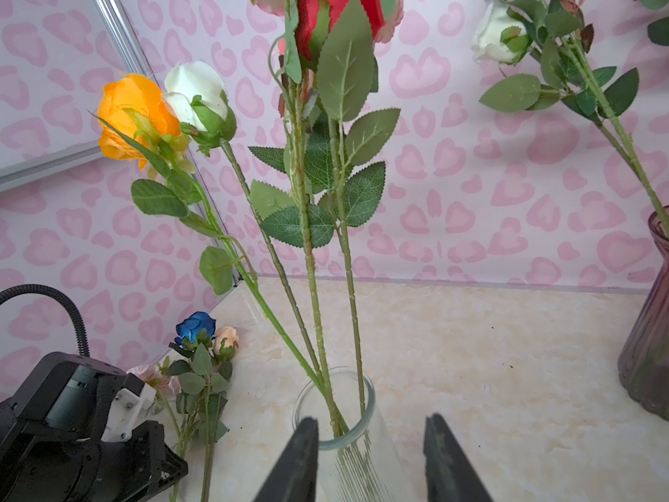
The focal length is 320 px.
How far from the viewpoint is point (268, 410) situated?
52.0 cm

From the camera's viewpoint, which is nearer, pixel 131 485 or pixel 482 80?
pixel 131 485

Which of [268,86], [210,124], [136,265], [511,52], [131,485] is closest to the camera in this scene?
[210,124]

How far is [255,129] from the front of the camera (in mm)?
712

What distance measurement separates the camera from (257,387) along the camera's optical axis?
22.38 inches

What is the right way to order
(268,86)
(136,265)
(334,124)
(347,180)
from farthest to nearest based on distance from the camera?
(136,265)
(268,86)
(347,180)
(334,124)

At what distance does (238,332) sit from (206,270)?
0.53 m

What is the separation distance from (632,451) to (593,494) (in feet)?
0.22

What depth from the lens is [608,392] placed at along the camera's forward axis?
0.37 meters

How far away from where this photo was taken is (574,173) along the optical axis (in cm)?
46.6

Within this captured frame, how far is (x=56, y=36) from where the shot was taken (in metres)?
0.65

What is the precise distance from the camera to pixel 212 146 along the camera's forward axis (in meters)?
0.28

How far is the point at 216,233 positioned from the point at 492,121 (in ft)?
1.48

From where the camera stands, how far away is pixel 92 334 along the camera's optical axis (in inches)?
27.62

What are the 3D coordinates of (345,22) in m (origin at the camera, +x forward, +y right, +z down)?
(0.169, 0.006, -0.112)

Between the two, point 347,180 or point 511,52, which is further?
point 511,52

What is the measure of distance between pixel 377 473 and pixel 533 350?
0.33 meters

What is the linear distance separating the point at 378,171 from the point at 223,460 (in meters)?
0.45

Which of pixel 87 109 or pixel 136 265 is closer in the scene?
pixel 87 109

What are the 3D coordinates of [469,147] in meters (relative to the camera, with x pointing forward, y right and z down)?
(0.523, 0.231, -0.165)

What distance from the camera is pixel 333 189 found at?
0.23 metres

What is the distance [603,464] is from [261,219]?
1.392 feet

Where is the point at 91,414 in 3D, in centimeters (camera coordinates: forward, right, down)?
(33.2, -22.9, 14.5)
